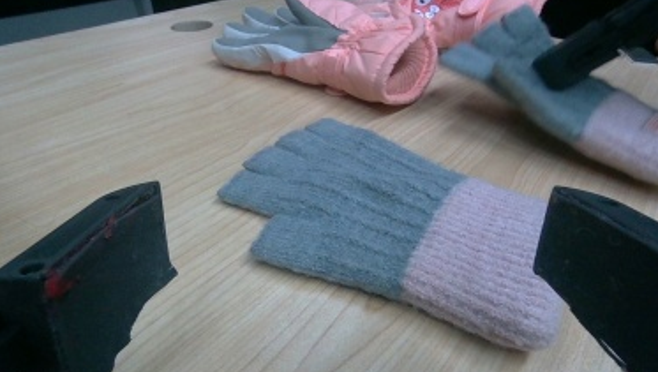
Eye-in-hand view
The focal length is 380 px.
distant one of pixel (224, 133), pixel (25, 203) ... pixel (224, 133)
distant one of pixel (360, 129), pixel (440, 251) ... pixel (360, 129)
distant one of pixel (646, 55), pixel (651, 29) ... pixel (646, 55)
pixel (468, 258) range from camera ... 14.9 cm
